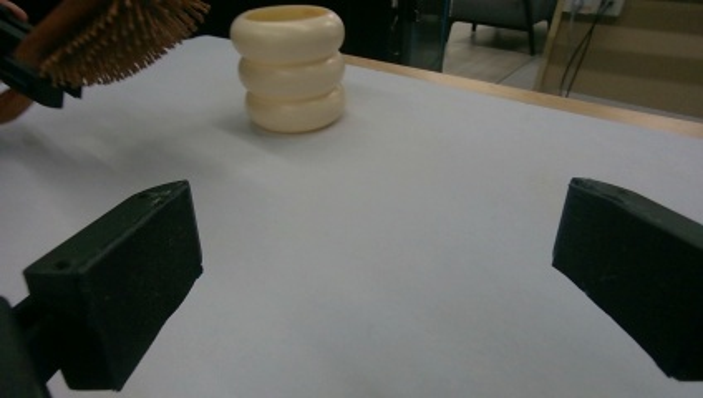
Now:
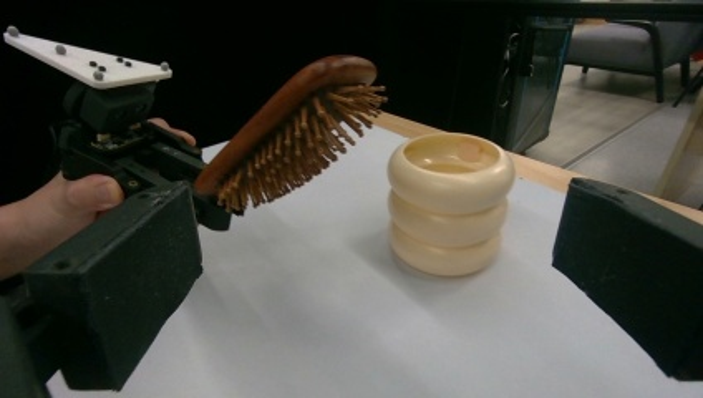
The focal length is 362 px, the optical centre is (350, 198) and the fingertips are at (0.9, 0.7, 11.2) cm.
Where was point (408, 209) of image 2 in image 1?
[256, 69]
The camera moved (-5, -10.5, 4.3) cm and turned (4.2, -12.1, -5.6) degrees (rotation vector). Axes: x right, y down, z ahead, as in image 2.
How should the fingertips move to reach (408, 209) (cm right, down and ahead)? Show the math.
Same point in image 1: (256, 69)
Lens distortion: small
With the camera's turn undone = (256, 69) rotated by (-4.2, 12.1, 5.6) degrees = (347, 97)
Disparity in y = 97 - 209 = -112 px
Pixels from centre = 97 - 198 = -101 px
Depth = (focal length * move down - pixels from centre * move ahead) / disparity = (362 * (-10.5) - (-101) * 4.3) / (-112) = (-3801 - (-434.3)) / (-112) = -3366.7 / (-112) = 30.1 cm
Right of the camera = (x - centre x) * depth / focal length = (408 - 350) * 30.1 / 362 = 4.8 cm
Down from the camera = (y - centre y) * depth / focal length = (209 - 198) * 30.1 / 362 = 0.9 cm
Offset = (right, down, depth) - fingertips = (4.8, 0.9, 30.1) - (0.9, 0.7, 11.2) = (3.9, 0.2, 18.9) cm
Between the fingers? no
